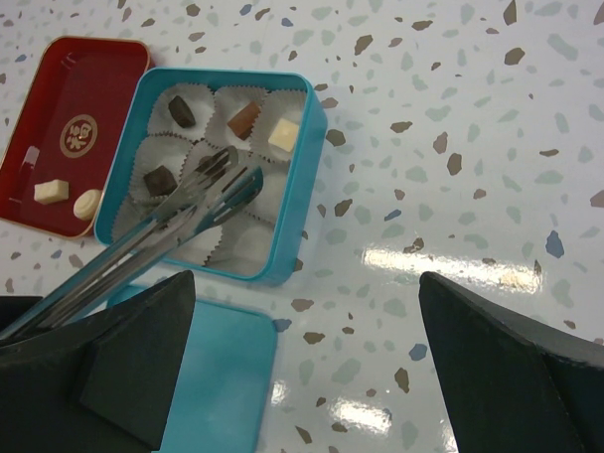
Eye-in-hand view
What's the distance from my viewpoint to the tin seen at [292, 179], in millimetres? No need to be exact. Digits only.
324
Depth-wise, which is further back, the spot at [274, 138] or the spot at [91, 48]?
spot at [91, 48]
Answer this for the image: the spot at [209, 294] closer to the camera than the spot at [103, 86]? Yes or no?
Yes
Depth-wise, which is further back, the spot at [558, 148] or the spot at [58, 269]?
spot at [58, 269]
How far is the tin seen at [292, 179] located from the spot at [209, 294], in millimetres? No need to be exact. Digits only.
145
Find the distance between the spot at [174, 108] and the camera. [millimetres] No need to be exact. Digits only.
418
